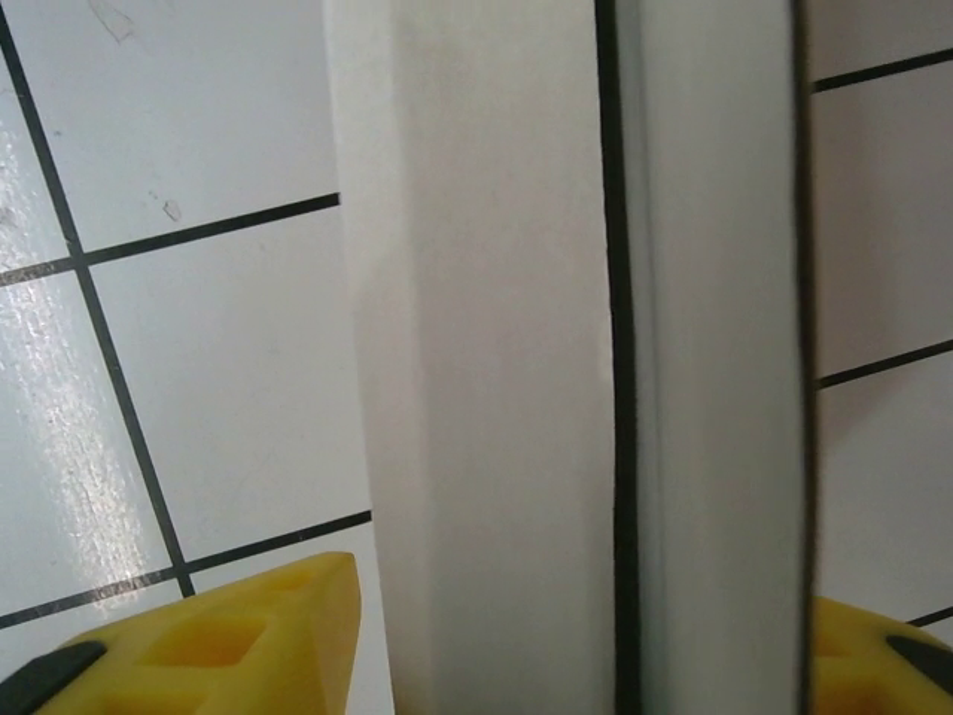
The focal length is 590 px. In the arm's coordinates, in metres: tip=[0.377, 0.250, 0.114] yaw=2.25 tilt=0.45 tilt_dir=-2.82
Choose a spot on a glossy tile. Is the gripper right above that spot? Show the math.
Glossy tile: at (78, 522)
Where the gripper would land: (436, 456)
Error right in the image ~ -0.111 m
Error up in the image ~ -0.016 m
Image right, in the arm's axes = (cos(yaw), sin(yaw)) = (cos(2.25), sin(2.25)) = (-0.628, 0.778)
Image up, in the arm's axes = (-sin(yaw), cos(yaw)) = (-0.778, -0.628)
Move = error right * image right + error up * image up = -0.111 * (-0.628, 0.778) + (-0.016) * (-0.778, -0.628) = (0.082, -0.076) m
Goal = tip + move = (0.377, 0.250) + (0.082, -0.076) = (0.459, 0.174) m
Distance to move = sqrt(0.082**2 + (-0.076)**2) = 0.112 m
Lined up (within 0.02 m)? 0.112 >= 0.02, so no
